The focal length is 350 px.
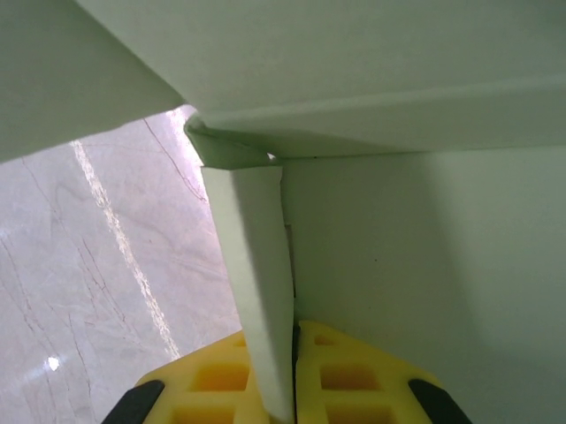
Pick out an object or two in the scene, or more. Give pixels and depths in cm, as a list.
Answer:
- paper box [407, 265]: 7.9 cm

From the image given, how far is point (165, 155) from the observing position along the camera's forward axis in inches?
3.92

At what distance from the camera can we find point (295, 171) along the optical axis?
0.273 ft

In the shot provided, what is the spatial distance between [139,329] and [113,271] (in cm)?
2.1

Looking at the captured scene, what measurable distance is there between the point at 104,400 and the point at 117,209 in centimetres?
7.6

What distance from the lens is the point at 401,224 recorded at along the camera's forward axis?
0.077m

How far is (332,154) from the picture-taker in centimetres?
7.5

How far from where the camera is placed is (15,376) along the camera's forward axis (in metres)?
0.148

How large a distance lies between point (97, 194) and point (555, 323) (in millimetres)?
127

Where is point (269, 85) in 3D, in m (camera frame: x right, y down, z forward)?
(-0.001, -0.016, 0.044)

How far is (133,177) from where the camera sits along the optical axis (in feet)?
0.346

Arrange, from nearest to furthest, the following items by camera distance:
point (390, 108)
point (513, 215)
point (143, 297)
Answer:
1. point (390, 108)
2. point (513, 215)
3. point (143, 297)

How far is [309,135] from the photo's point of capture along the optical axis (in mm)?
61

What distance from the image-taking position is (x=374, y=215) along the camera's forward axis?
0.080 metres

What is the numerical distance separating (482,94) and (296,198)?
4.7 centimetres

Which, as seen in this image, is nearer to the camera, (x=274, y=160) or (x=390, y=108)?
(x=390, y=108)

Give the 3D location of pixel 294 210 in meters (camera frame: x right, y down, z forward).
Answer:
(0.004, -0.001, 0.087)

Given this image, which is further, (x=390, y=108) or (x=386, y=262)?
(x=386, y=262)
